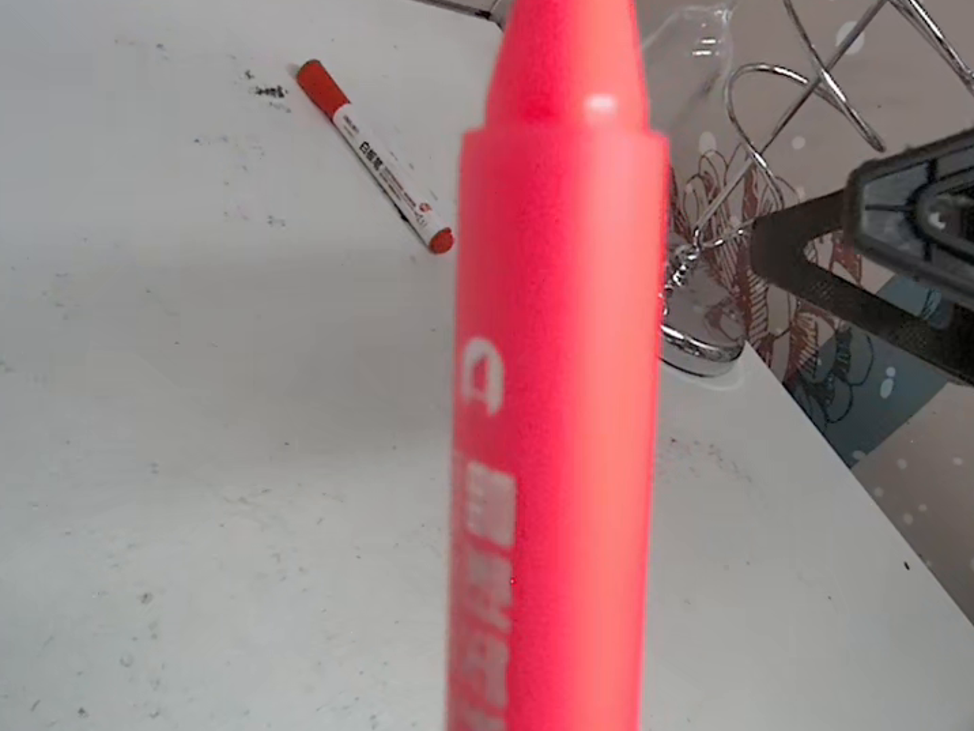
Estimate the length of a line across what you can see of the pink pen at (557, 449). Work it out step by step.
Actual size ≈ 1.4 cm
Edge pixels: (455, 444), (652, 454)
Size in pixels = √((652 - 455)² + (454 - 444)²) = 197 px
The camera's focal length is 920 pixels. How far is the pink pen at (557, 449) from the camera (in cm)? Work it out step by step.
Depth = focal length × actual size / size in pixels = 920 × 1.4 / 197 = 6.5 cm
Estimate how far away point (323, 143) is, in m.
0.55
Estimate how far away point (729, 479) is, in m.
0.58
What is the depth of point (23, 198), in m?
0.38
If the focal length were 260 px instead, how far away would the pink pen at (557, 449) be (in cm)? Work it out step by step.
Depth = focal length × actual size / size in pixels = 260 × 1.4 / 197 = 1.8 cm
